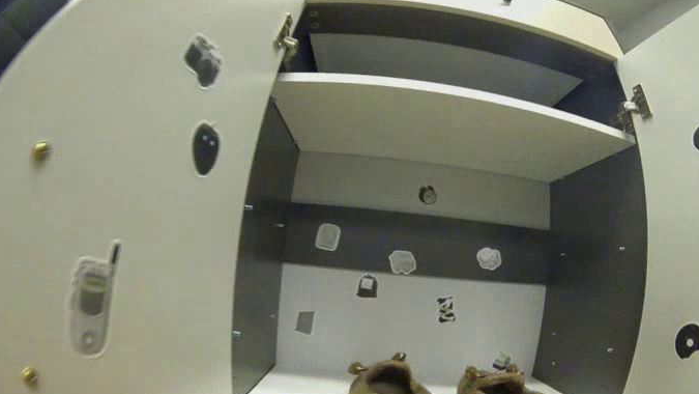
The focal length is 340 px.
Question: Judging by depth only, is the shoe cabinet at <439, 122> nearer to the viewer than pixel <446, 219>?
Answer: Yes.

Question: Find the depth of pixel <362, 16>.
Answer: Somewhere near 45.1 centimeters.

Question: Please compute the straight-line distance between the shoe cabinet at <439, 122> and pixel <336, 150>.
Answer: 22.4 centimeters or so.

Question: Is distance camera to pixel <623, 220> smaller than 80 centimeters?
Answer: Yes.

